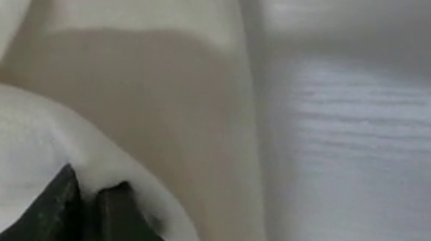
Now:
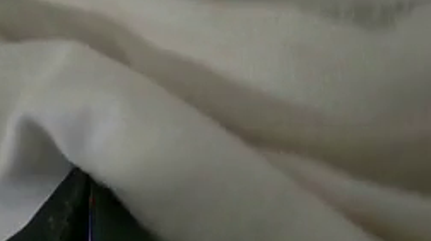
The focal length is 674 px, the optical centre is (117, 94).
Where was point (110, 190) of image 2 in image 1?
on the gripper
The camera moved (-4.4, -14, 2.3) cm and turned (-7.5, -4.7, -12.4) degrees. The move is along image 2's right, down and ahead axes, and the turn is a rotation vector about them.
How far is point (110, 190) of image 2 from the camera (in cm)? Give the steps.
Same point in image 1: it moves with the camera, so can't triangulate
Estimated depth ≈ 12.6 cm
